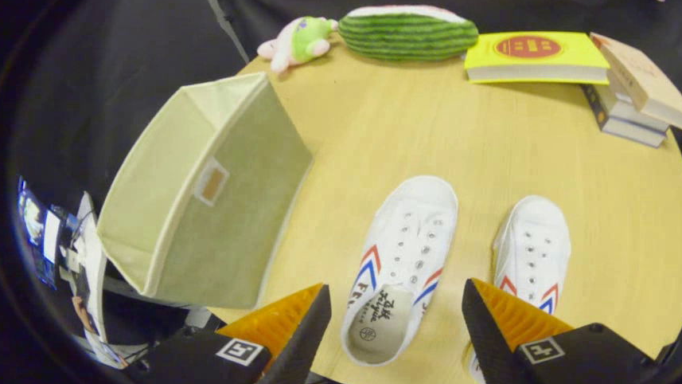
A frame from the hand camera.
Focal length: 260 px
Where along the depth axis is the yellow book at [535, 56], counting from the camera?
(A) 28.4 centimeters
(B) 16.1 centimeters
(A)
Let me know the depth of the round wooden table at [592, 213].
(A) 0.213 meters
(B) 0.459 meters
(A)
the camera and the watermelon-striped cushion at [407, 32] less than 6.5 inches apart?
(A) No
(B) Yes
(A)
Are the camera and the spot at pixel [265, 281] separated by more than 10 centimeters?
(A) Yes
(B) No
(A)
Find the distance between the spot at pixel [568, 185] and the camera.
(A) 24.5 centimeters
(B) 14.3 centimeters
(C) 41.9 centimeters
(A)
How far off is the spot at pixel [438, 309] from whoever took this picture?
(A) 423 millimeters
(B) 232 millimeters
(B)
